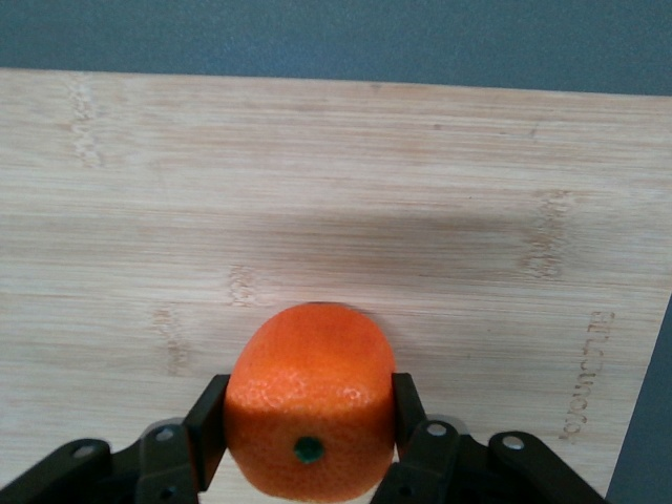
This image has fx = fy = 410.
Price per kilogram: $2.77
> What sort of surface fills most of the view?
A pale wooden board
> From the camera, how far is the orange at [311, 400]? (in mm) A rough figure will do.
129 mm
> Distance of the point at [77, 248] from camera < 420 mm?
Yes
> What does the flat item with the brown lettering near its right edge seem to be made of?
It seems to be made of wood or bamboo.
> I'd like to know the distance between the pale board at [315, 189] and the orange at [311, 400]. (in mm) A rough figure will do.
78 mm
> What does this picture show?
A black two-fingered gripper is holding a small orange citrus fruit above or on a pale wooden board, with a dark blue-grey surface beyond it.
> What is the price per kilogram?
$2.77
